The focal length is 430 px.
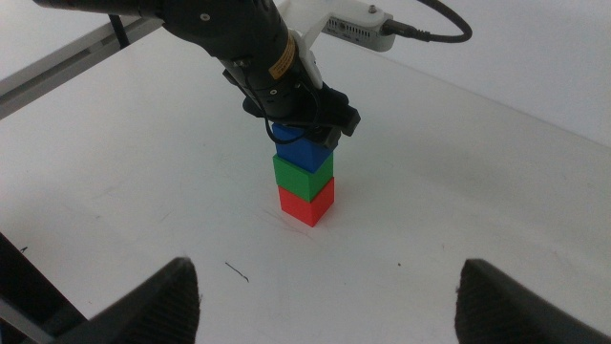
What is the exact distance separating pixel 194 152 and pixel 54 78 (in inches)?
16.19

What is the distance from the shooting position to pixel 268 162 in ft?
2.033

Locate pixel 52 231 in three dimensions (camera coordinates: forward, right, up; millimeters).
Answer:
(549, -313, -73)

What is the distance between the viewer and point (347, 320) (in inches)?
18.36

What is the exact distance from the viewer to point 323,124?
379mm

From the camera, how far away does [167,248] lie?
1.735 ft

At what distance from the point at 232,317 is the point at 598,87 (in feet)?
1.832

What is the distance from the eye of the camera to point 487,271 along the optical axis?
0.105 meters

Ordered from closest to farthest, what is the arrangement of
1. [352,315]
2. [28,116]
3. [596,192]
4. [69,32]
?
1. [352,315]
2. [596,192]
3. [28,116]
4. [69,32]

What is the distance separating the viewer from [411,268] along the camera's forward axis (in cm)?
50.5

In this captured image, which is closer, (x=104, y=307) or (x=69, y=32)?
(x=104, y=307)

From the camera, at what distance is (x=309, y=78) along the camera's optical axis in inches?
13.55

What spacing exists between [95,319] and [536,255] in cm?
54.2

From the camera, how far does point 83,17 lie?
2.934 feet

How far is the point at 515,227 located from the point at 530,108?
223 mm

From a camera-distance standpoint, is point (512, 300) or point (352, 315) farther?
point (352, 315)

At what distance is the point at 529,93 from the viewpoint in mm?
647

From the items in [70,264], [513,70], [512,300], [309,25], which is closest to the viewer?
[512,300]

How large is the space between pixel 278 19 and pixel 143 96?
1.658 feet

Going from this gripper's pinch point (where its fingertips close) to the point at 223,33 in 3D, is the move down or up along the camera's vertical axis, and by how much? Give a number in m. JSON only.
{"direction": "up", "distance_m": 0.115}

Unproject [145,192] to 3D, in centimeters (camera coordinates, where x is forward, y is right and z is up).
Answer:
(58.7, -20.8, -2.5)

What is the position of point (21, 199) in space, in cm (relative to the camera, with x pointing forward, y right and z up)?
(58.3, -37.4, -3.4)

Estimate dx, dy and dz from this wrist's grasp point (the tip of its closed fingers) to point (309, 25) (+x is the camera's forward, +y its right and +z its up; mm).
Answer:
(227, 1, 151)

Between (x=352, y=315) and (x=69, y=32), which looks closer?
(x=352, y=315)

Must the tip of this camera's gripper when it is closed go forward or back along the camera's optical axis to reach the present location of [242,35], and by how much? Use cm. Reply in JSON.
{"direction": "forward", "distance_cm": 14.3}

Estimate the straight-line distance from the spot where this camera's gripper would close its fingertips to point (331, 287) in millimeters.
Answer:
387

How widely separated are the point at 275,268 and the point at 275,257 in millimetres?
14
